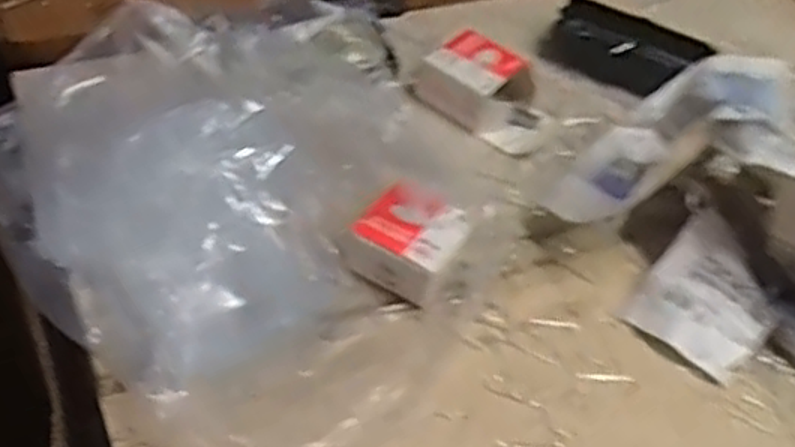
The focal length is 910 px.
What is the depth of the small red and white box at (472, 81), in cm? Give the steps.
Opposite edges: (441, 45), (528, 102)
True span ~ 6.8 cm
Span in pixels = sqrt((528 - 441)**2 + (102 - 45)**2) = 104 px
Distance = focal length * true span / span in pixels = 910 * 6.8 / 104 = 59.5 cm
